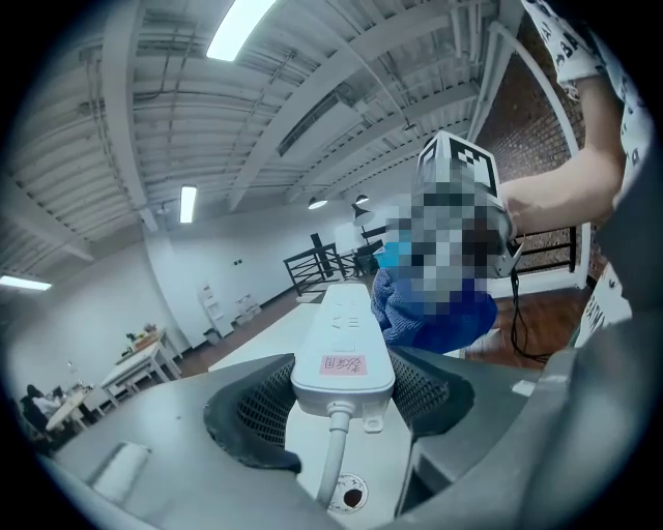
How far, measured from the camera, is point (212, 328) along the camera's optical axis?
2776mm

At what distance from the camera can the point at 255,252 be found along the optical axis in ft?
12.680

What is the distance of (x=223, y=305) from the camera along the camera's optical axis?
3.113m

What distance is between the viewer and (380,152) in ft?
12.693

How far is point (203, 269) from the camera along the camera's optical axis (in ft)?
9.539

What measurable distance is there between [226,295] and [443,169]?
4.135 meters

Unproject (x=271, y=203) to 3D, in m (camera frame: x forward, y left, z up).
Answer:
(4.310, 1.888, 1.912)

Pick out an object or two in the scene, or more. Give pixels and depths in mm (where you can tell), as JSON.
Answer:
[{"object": "strip", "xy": [342, 348], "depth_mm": 91}, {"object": "cloth", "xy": [425, 316]}]

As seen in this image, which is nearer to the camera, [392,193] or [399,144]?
[399,144]

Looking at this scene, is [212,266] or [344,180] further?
[344,180]

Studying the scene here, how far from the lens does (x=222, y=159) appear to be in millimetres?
1952

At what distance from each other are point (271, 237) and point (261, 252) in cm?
53.0

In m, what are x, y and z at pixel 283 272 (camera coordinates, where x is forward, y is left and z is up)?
(4.357, 1.481, -0.167)

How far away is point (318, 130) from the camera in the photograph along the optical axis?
2.010 meters

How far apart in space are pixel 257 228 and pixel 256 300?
76.76 inches

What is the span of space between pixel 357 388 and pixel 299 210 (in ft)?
17.705

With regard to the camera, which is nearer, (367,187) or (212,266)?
(212,266)

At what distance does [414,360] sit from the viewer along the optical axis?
2.65 inches
